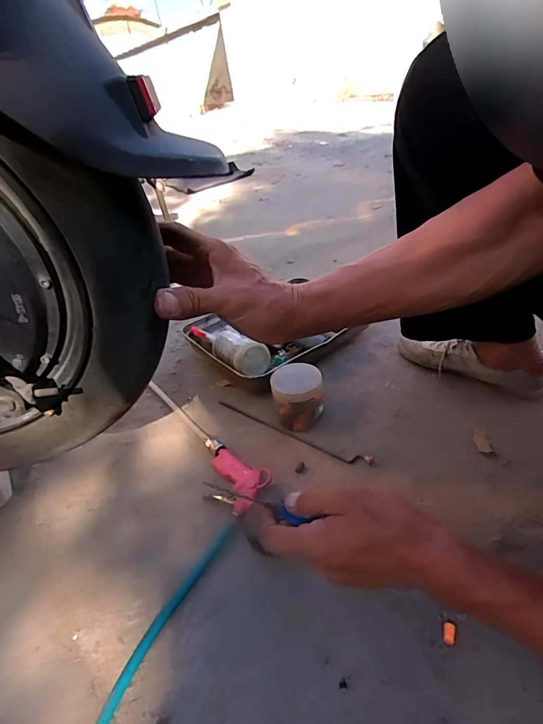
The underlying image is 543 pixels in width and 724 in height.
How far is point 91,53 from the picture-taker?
0.24 m

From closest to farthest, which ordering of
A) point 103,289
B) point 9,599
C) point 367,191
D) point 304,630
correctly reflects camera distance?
point 103,289 < point 304,630 < point 9,599 < point 367,191

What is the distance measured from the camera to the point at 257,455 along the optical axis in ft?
2.01

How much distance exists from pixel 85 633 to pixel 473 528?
1.531ft

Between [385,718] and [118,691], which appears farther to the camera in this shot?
[118,691]

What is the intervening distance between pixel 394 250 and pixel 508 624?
0.978 ft

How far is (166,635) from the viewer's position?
1.294ft

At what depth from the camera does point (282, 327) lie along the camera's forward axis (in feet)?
1.16

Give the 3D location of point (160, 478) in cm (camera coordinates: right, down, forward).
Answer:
(-16.4, 17.9, 58.9)

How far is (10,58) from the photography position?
0.686ft

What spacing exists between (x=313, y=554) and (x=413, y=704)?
189 millimetres

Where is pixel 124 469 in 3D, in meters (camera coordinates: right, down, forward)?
(-0.224, 0.171, 0.614)

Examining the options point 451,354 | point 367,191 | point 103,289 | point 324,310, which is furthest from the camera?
point 367,191

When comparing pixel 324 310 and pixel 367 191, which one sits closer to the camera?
pixel 324 310

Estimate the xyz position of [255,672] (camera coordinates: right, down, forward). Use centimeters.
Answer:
(-1.5, 30.4, 35.8)

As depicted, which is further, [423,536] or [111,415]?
[111,415]

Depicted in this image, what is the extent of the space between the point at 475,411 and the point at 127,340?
0.54 metres

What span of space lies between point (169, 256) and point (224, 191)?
1896mm

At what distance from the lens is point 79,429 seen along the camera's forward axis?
14.14 inches

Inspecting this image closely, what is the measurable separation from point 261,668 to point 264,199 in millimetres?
1903

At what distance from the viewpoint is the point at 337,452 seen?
23.27 inches

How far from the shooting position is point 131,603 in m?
0.44

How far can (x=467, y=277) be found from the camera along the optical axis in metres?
0.34
